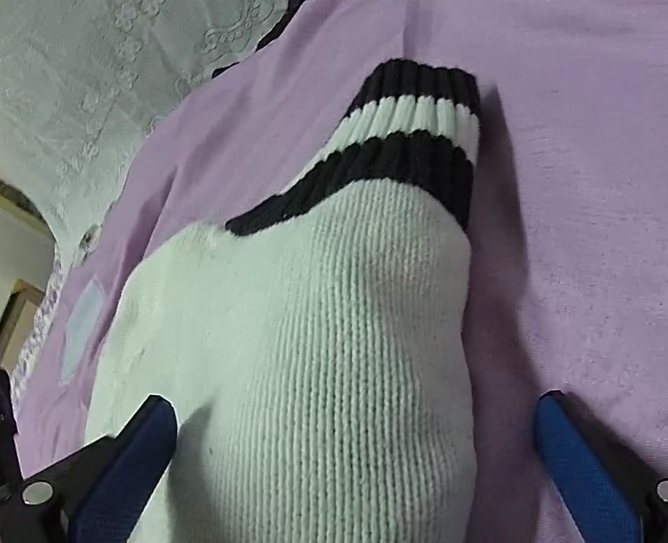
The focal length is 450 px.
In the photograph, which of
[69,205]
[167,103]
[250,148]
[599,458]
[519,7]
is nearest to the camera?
[599,458]

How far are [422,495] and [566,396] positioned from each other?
42 millimetres

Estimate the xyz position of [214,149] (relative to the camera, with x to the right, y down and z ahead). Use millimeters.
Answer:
(-101, -101, 356)

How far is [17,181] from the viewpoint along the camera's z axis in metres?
0.883

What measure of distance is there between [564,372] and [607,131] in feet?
0.248

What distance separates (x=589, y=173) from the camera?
11.5 cm

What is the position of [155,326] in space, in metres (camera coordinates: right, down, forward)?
(-0.077, 0.024, 0.182)

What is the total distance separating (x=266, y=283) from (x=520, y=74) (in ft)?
0.406

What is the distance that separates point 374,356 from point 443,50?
0.159 meters

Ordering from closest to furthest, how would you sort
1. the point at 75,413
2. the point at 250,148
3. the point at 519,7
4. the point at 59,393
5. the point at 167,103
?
the point at 519,7, the point at 250,148, the point at 75,413, the point at 59,393, the point at 167,103

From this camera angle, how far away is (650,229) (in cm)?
9.4

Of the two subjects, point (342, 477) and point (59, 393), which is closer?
point (342, 477)

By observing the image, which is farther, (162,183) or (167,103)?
(167,103)

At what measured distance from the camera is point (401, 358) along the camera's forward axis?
0.093 m

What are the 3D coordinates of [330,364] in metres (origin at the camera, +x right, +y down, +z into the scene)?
(-0.001, 0.019, 0.092)

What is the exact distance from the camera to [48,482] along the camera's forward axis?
6.9 centimetres

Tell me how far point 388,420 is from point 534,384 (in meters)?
0.044

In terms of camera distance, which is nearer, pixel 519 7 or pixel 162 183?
pixel 519 7

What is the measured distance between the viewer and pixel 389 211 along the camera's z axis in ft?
0.371

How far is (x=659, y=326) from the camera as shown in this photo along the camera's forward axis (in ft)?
0.276

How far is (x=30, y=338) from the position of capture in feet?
2.938

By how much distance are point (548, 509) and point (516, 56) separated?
0.160 metres

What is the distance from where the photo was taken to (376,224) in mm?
111
